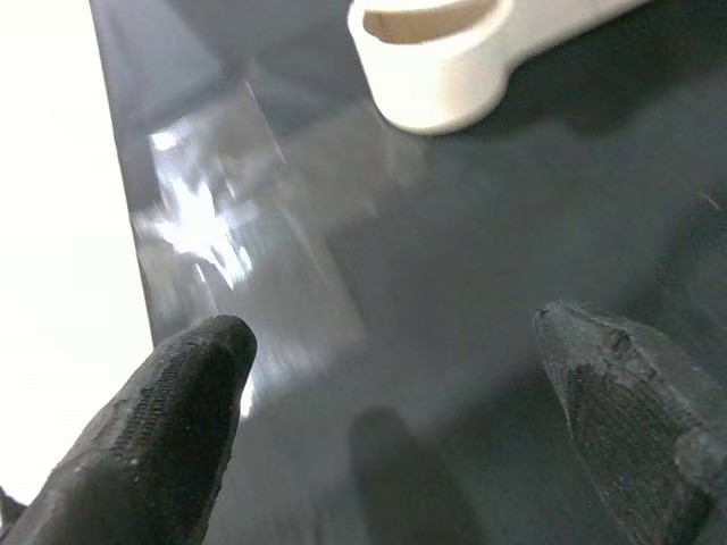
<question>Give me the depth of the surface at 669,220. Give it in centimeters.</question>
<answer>15.0cm</answer>
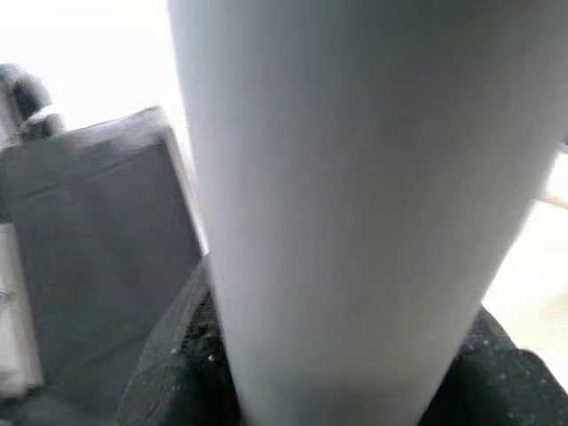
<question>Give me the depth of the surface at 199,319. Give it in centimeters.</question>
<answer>6.4cm</answer>
